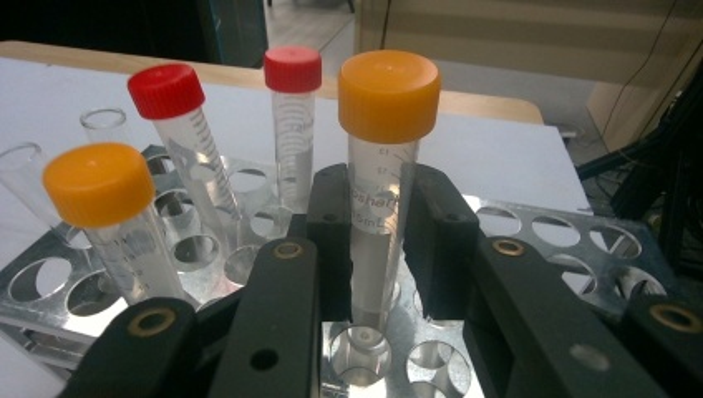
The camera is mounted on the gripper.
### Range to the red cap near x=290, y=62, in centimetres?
Around 12.5cm

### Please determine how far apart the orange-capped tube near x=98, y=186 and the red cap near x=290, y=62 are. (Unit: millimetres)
Around 73mm

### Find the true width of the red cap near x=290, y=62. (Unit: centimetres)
Around 2.0cm

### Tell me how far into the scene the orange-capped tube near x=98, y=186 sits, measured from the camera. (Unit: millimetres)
Around 79mm

